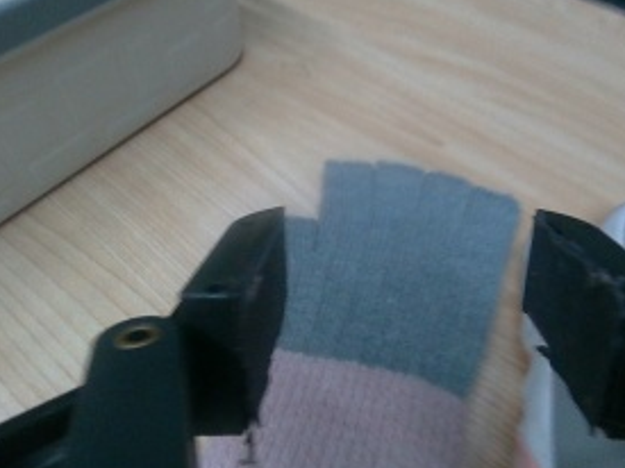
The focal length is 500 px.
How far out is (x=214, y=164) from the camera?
0.254 m

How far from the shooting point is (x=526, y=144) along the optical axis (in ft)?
0.831

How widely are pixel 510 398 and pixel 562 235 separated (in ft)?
0.381

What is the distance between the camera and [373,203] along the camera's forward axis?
22.4cm

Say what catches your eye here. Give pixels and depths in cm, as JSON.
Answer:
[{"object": "grey-and-pink knit glove", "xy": [394, 282], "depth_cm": 19.7}]

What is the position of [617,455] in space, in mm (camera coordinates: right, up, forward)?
(87, -63, 134)

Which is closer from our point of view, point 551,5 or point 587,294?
point 587,294

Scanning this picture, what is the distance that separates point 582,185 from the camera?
0.773 ft

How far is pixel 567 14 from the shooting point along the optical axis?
0.320 m

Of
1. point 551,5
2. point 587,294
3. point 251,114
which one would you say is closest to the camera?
point 587,294

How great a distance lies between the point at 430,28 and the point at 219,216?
19.3 cm

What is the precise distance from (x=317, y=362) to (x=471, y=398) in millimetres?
60

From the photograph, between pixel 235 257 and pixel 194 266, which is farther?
pixel 194 266

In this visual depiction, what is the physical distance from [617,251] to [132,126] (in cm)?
24.0

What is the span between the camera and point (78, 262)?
0.225 m

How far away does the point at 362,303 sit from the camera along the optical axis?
0.193 m

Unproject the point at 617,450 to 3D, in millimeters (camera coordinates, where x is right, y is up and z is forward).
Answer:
(87, -62, 134)

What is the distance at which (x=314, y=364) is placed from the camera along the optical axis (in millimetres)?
177
